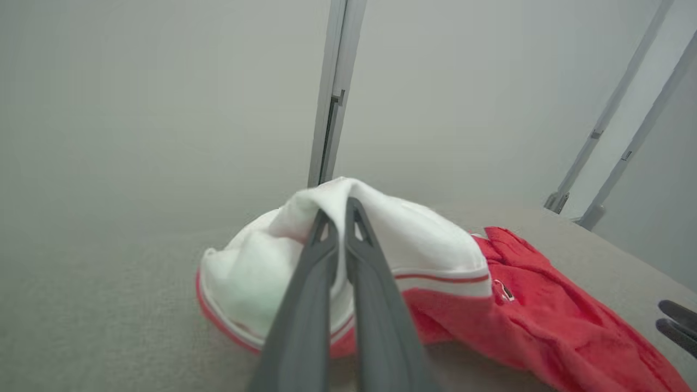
the point at (156, 32) vs the point at (511, 300) depth delta	6 inches
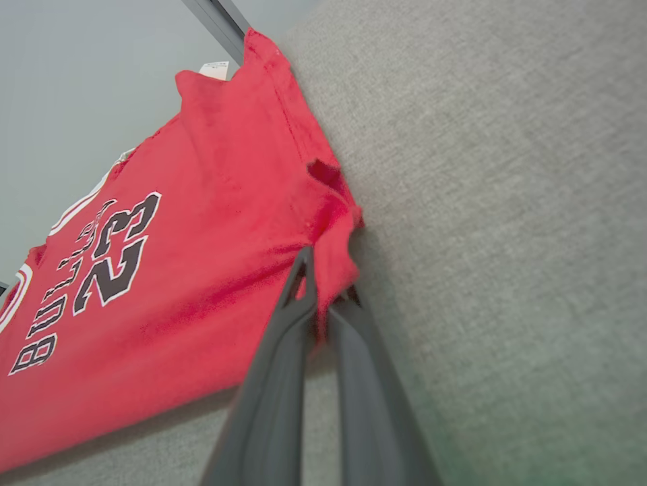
the point at (20, 242) vs the point at (521, 323) depth delta	30 inches
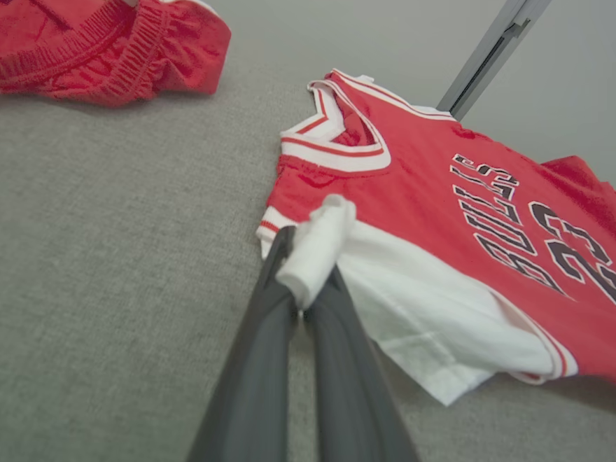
the point at (310, 15) vs the point at (131, 194) depth delta	19 inches
